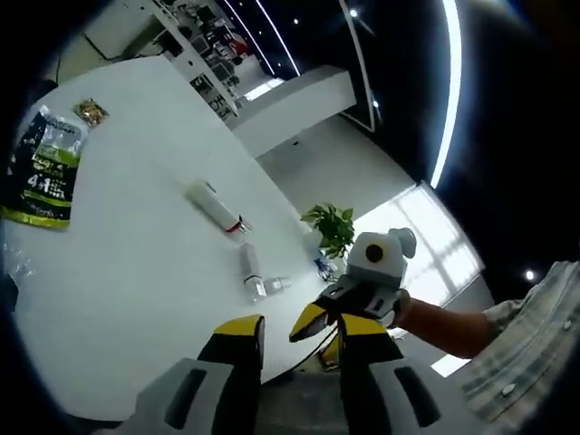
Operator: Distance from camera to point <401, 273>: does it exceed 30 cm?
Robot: no
